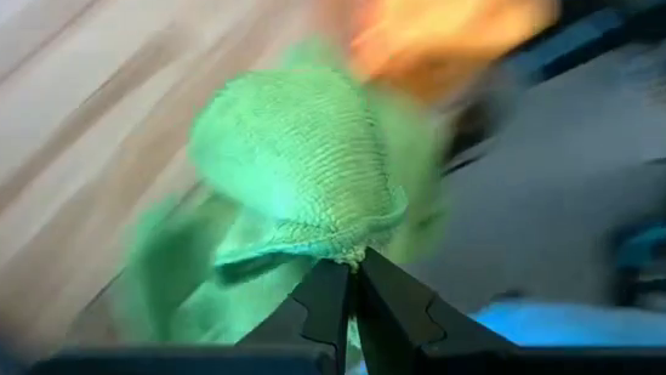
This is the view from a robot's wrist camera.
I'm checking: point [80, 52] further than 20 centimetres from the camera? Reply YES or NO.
YES.
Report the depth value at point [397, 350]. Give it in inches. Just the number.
2.6
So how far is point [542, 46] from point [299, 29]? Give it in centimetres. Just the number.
60.0
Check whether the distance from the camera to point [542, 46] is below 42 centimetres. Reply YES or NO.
NO.
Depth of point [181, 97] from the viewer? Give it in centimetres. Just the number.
36.7
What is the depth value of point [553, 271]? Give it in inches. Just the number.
71.6
